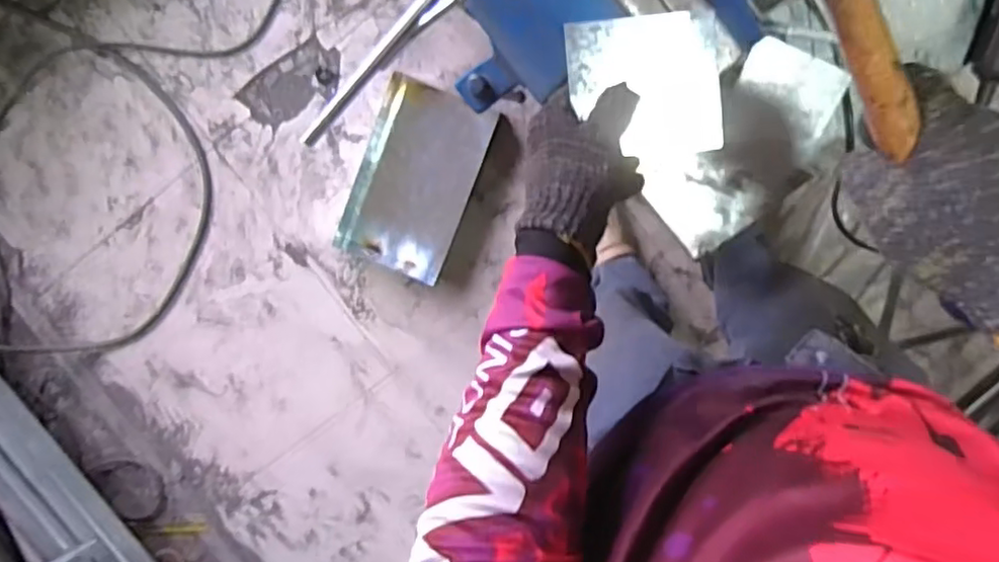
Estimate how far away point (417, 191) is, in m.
1.28
